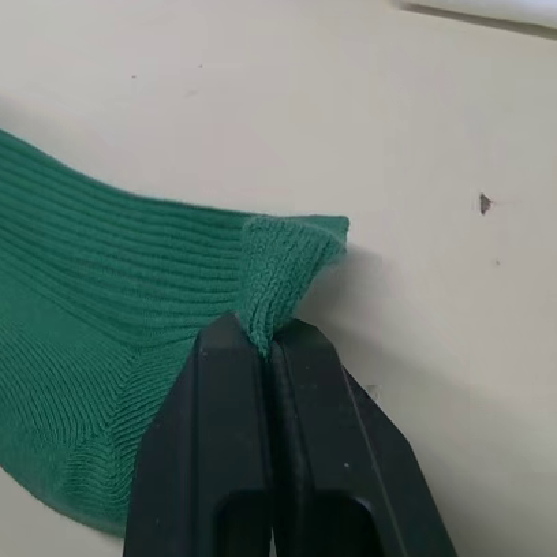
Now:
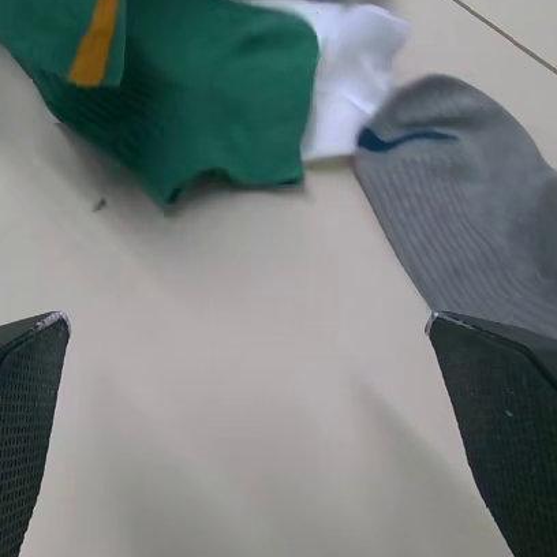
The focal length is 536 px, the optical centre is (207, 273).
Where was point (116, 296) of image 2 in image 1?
out of view
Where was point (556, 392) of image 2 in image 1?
on the gripper
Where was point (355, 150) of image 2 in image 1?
out of view
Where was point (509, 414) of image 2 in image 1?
on the gripper
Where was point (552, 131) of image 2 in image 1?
out of view
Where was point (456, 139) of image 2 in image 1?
out of view
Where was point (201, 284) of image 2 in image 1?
out of view
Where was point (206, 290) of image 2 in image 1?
out of view
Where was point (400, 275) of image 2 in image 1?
out of view
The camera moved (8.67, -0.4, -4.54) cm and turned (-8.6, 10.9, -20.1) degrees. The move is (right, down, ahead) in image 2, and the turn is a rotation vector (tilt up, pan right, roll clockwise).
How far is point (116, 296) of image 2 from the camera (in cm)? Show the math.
Match in image 1: out of view, so can't triangulate
Depth ≈ 17.1 cm
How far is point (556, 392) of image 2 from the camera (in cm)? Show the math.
Match in image 1: it moves with the camera, so can't triangulate
Depth ≈ 6.7 cm
